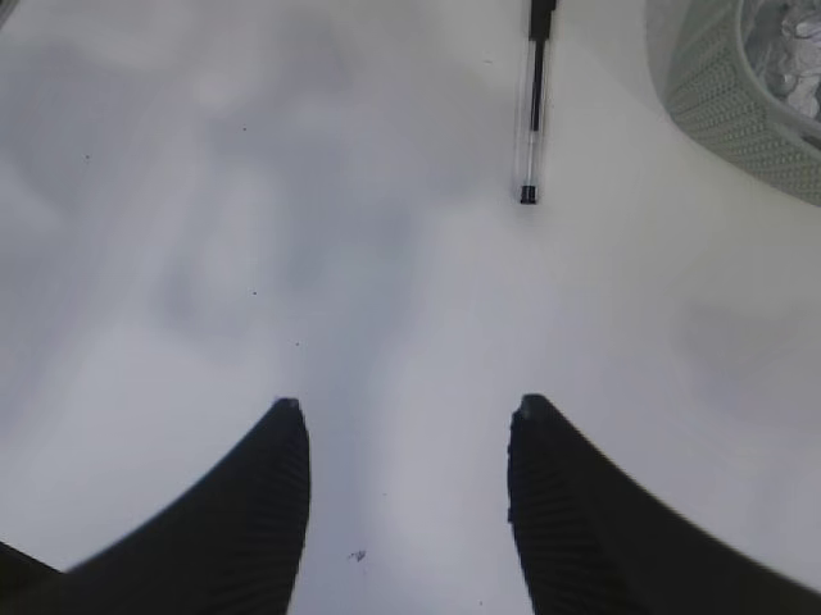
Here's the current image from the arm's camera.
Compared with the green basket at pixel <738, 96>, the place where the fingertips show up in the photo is lower.
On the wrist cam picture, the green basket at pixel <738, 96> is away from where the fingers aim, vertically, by 3.7 cm up.
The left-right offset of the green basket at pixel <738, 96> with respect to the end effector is 13.3 cm right.
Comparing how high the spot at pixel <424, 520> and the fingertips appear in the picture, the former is lower.
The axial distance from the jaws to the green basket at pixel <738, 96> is 15.3 cm.
